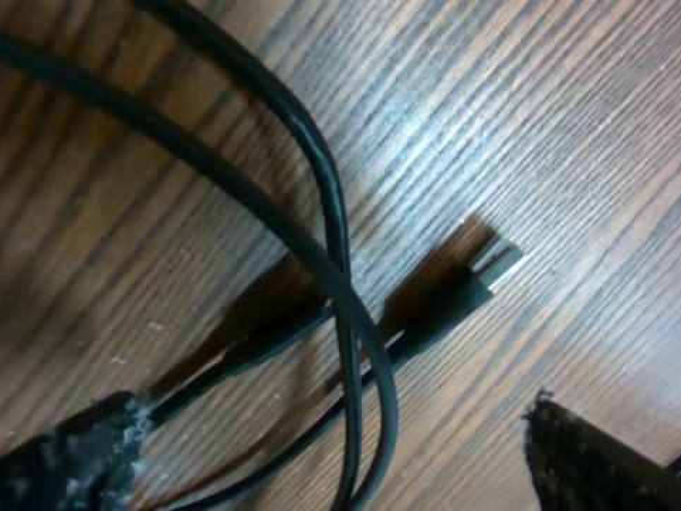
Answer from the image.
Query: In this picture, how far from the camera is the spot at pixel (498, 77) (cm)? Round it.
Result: 10 cm
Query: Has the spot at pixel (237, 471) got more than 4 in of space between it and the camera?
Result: yes
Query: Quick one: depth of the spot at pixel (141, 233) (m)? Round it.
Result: 0.09 m
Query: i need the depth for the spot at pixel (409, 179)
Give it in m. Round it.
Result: 0.11 m
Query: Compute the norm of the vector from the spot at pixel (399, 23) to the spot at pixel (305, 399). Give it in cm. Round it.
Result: 10 cm
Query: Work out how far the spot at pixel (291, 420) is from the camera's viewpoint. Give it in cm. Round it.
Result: 14 cm
